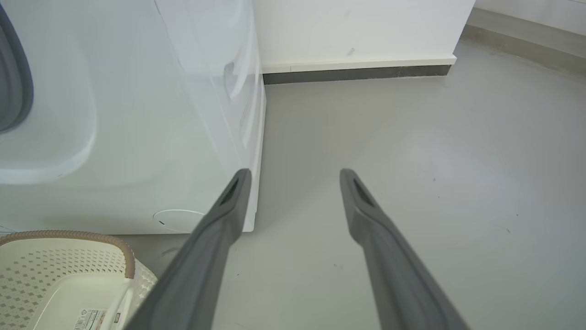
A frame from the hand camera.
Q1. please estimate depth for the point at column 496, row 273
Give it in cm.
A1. 40.4 centimetres

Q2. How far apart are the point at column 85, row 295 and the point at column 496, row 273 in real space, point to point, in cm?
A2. 79.0 centimetres

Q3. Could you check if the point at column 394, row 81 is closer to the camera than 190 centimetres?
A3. Yes

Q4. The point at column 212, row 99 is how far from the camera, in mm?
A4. 247 millimetres

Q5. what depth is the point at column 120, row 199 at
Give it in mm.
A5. 342 millimetres

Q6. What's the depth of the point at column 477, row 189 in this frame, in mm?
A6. 521 millimetres

